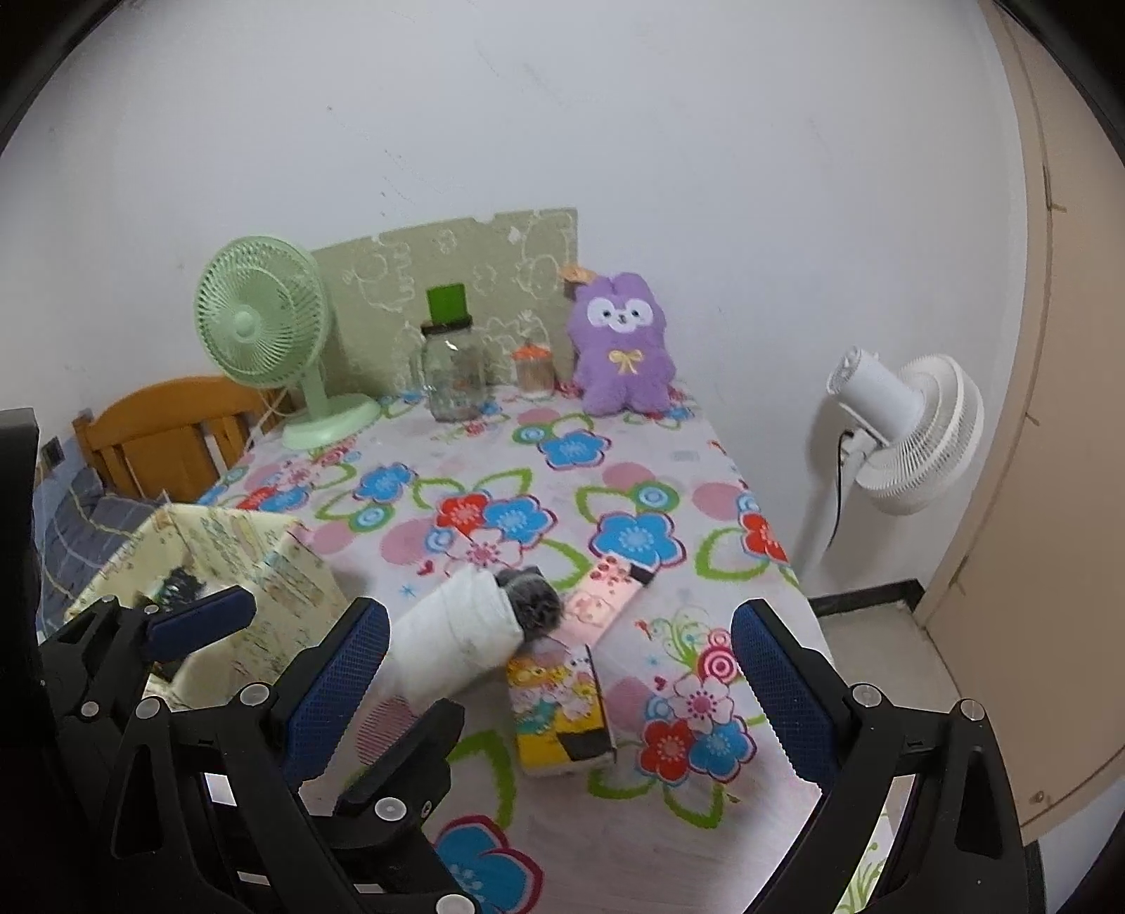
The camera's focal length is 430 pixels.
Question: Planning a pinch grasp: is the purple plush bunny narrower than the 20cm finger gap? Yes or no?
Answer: Yes

